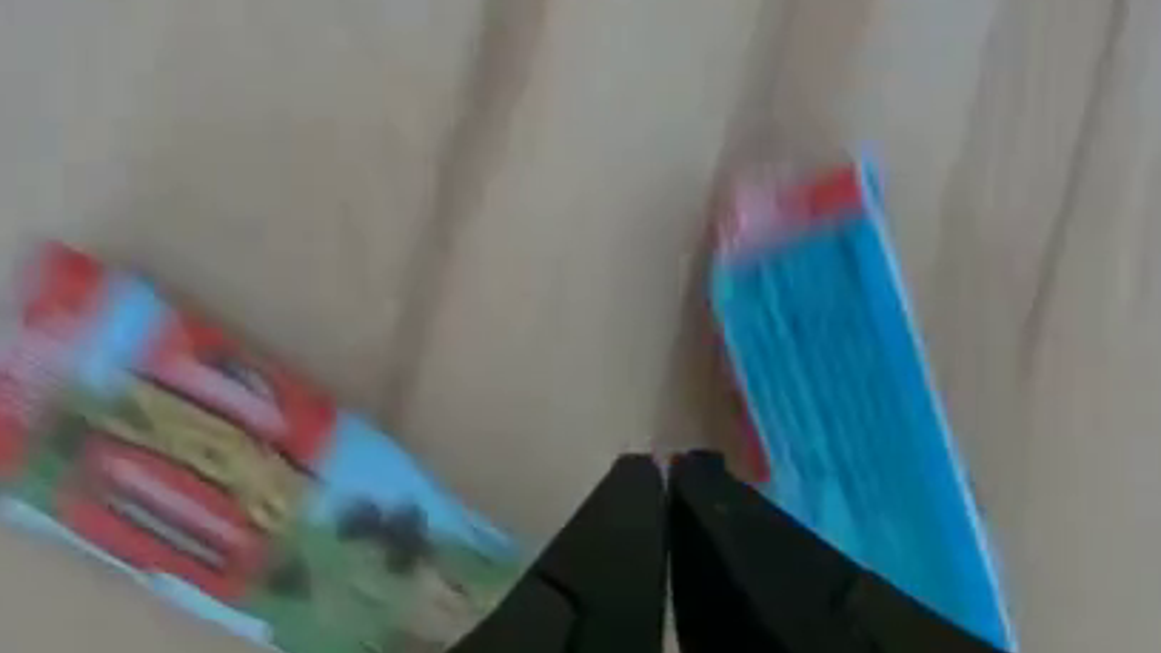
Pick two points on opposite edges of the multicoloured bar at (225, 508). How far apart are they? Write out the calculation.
Physical span ~ 4.1 cm
Edges: (175, 601), (299, 373)
Span in pixels = sqrt((299 - 175)**2 + (601 - 373)**2) = 260 px
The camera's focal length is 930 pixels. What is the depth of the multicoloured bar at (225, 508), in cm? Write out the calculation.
Distance = focal length * physical span / span in pixels = 930 * 4.1 / 260 = 14.7 cm
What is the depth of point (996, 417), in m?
0.19
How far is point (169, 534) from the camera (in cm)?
14.9
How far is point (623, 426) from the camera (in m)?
0.17
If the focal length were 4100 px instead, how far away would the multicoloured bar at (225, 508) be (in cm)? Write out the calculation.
Distance = focal length * physical span / span in pixels = 4100 * 4.1 / 260 = 64.7 cm
